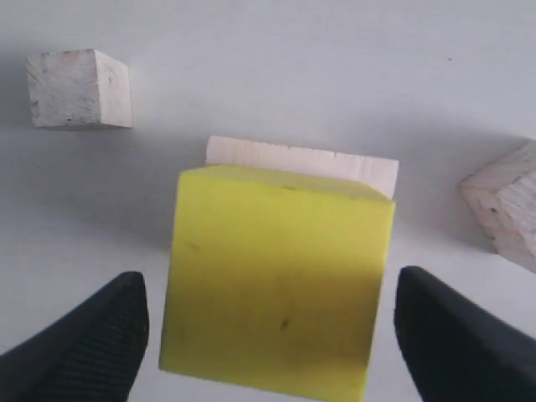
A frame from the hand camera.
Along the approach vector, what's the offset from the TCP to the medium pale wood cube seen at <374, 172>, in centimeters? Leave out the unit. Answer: 5.8
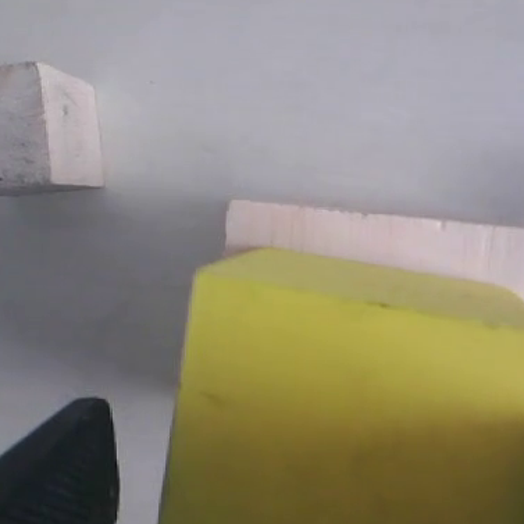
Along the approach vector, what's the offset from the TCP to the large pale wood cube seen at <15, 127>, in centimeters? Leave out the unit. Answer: 11.9
